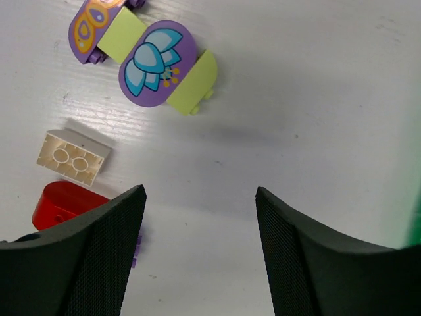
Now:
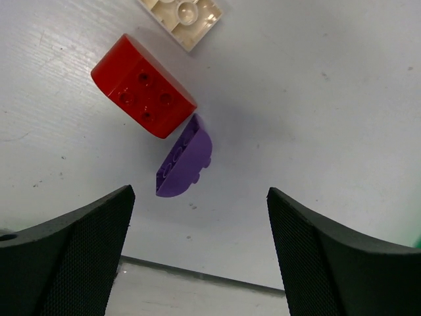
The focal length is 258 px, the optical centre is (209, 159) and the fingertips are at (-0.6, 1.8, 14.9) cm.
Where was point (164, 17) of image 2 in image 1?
[66, 171]
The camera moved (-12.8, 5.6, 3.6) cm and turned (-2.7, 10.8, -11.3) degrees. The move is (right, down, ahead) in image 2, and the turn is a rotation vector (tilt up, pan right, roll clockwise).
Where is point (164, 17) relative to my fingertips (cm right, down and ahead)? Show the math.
Match in image 1: (66, 171)
Lens distortion: small
With the camera's turn undone = (66, 171) rotated by (2.7, -10.8, 11.3) degrees = (-4, 122)
Disparity in x = -4 − 164 = -168 px
Pixels from centre = -4 − 209 = -213 px
Depth = (focal length × move right − pixels from centre × move ahead) ÷ disparity = (258 × (-12.8) − (-213) × 3.6) ÷ (-168) = (-3302.4 − (-766.8)) ÷ (-168) = -2535.6 ÷ (-168) = 15.1 cm
Right of the camera = (x − centre x) × depth ÷ focal length = (164 − 209) × 15.1 ÷ 258 = -2.6 cm
Down from the camera = (y − centre y) × depth ÷ focal length = (17 − 159) × 15.1 ÷ 258 = -8.3 cm
From the fingertips = (right, down, depth) − fingertips = (-2.6, -8.3, 15.1) − (-0.6, 1.8, 14.9) = (-2.0, -10.1, 0.2) cm
Would closing now pinch that exact spot? no
